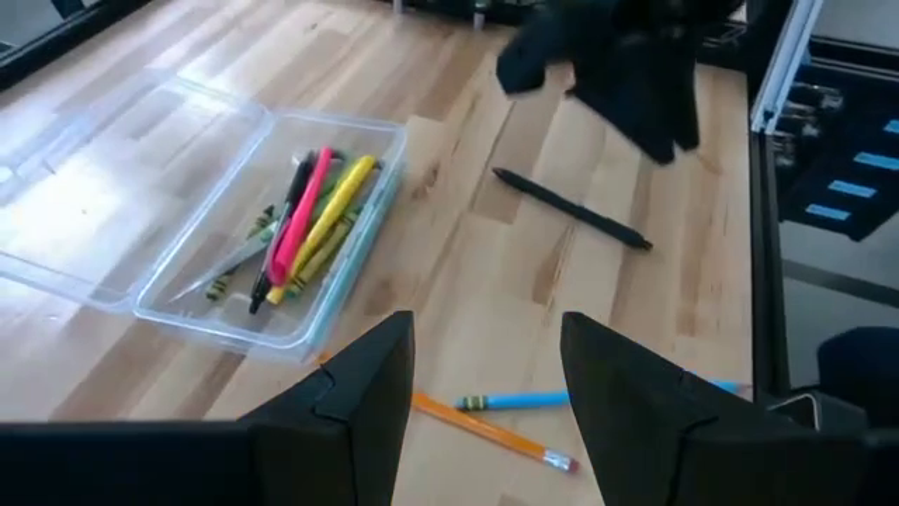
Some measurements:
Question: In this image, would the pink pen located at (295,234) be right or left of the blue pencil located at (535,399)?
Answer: left

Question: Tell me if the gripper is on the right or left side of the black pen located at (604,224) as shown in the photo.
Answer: left

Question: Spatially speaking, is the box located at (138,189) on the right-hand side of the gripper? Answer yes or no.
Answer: No

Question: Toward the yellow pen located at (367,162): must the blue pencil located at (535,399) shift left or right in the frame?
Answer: left

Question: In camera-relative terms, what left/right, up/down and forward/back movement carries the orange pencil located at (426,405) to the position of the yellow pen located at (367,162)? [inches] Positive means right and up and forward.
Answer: [-2.2, 6.7, 4.0]

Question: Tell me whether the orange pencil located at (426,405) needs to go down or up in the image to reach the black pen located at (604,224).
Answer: up

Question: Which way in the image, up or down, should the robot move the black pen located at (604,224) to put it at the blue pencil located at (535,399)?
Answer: down

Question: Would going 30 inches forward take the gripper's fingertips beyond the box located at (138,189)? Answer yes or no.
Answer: Yes

